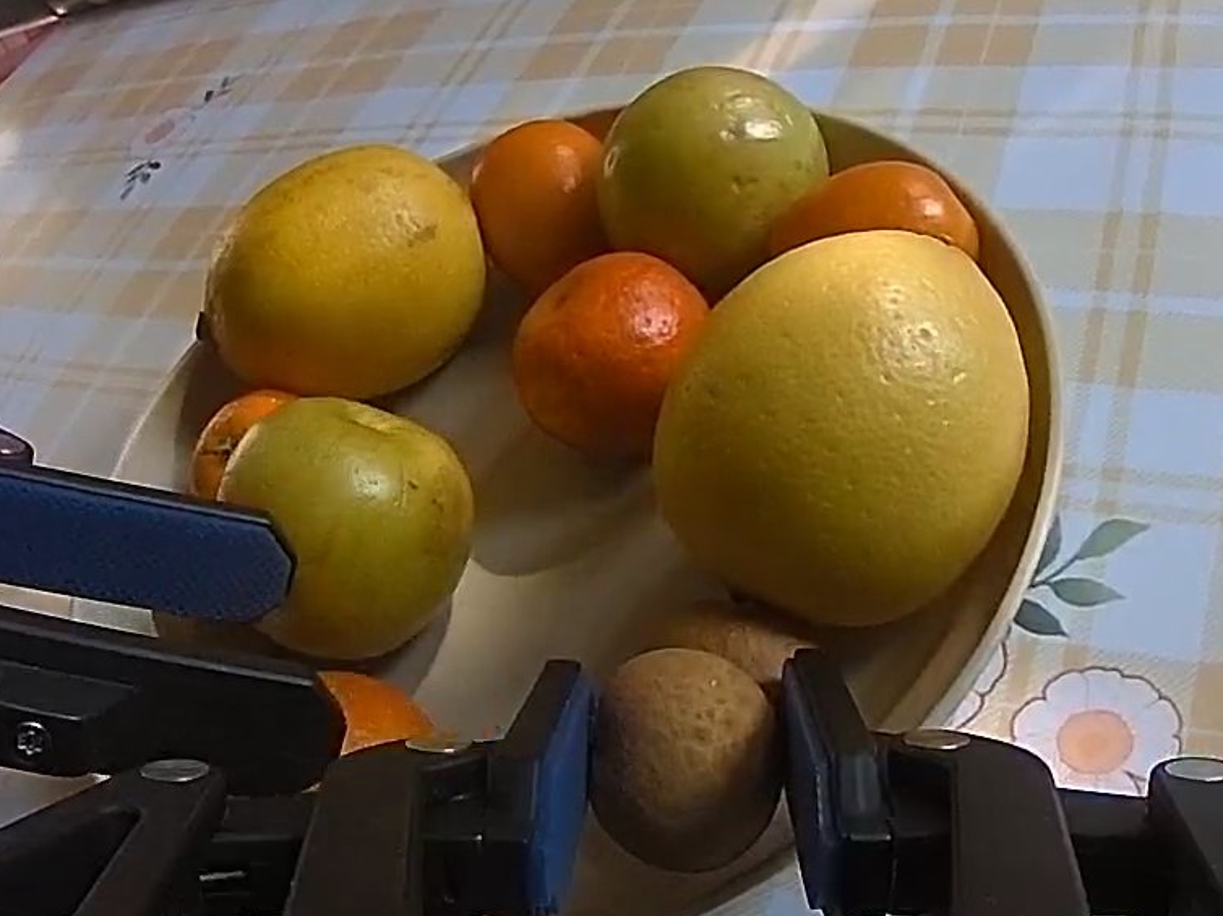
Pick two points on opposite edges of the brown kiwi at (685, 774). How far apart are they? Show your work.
Physical span ≈ 2.5 cm
Edge pixels: (685, 649), (685, 873)
Span in the image = 873 − 649 = 224 px
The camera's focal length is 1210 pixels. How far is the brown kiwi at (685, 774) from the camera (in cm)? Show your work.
Depth = focal length × physical span ÷ span in the image = 1210 × 2.5 ÷ 224 = 13.5 cm
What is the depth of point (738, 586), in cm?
18.3
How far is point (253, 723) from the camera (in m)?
0.14
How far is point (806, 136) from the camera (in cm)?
23.3
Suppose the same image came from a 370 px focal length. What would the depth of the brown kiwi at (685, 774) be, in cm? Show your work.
Depth = focal length × physical span ÷ span in the image = 370 × 2.5 ÷ 224 = 4.1 cm
